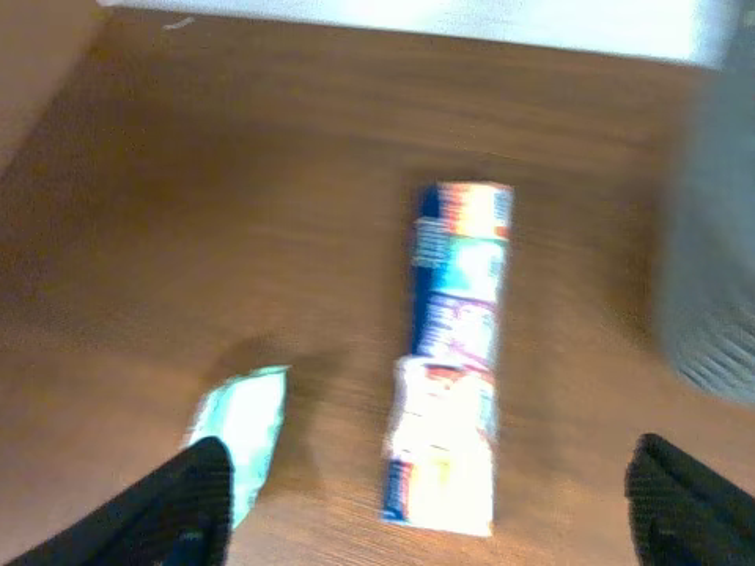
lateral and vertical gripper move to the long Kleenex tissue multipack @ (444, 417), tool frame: Left by 0.004 m, down by 0.167 m.
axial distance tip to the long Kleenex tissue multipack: 0.207 m.
